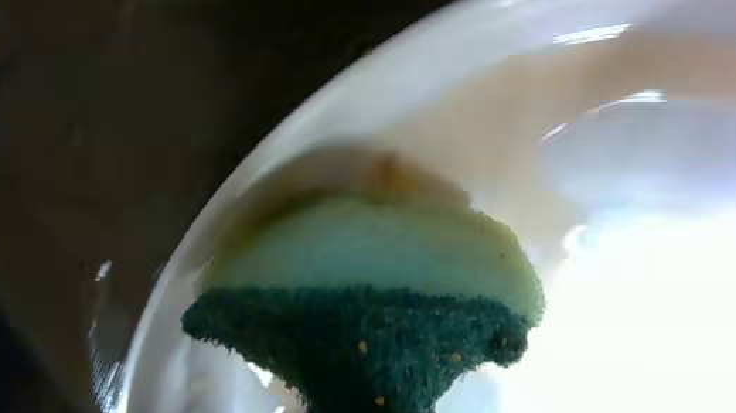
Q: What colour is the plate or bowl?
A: White
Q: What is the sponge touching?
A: A shiny white dish
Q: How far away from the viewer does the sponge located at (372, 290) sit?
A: Around 6.9cm.
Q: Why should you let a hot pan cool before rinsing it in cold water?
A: Sudden cooling can warp it
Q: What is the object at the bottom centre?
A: A two-layer scrubbing sponge
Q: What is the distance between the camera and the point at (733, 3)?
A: Around 7.5cm.
